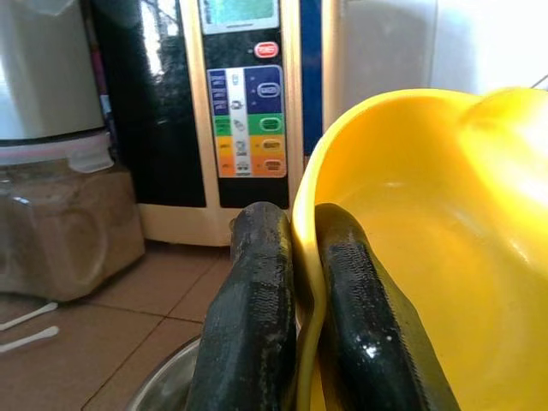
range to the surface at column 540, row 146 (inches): 5.3
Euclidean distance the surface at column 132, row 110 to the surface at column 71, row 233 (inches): 5.2
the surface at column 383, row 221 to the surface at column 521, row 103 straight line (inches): 2.7
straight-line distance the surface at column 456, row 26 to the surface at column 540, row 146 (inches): 13.5
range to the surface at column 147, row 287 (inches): 13.3
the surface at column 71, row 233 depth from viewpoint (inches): 11.5
